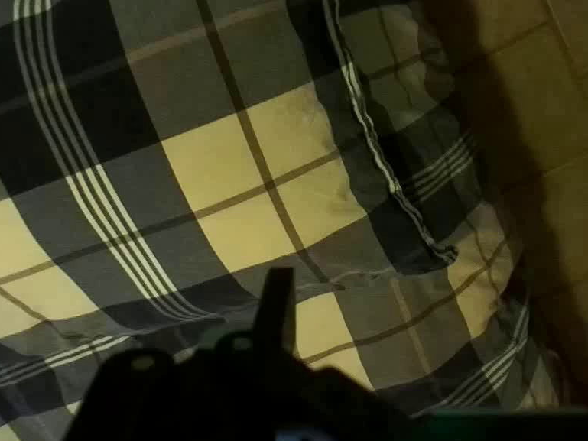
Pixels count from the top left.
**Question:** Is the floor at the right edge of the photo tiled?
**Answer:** Yes

**Question:** So is the spot seen at [140, 153] further from the camera than 400mm, would you say?
**Answer:** Yes.

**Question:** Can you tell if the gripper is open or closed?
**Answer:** No, it's too dark to tell

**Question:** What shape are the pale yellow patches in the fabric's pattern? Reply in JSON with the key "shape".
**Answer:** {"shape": "rectangular"}

**Question:** If you measured straight from the spot at pixel [325, 312] to the spot seen at [140, 153] with a ruler, what would you get, in mm?
**Answer:** Around 342mm.

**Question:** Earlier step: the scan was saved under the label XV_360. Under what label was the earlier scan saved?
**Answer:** XV_360

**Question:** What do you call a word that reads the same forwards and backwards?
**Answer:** A palindrome

**Question:** Which of the spot at pixel [294, 385] and the spot at pixel [341, 113] is at the front, depth-wise?
**Answer:** The spot at pixel [294, 385].

**Question:** What's the depth of the spot at pixel [381, 76] in this frame, in mm?
**Answer:** Around 683mm.

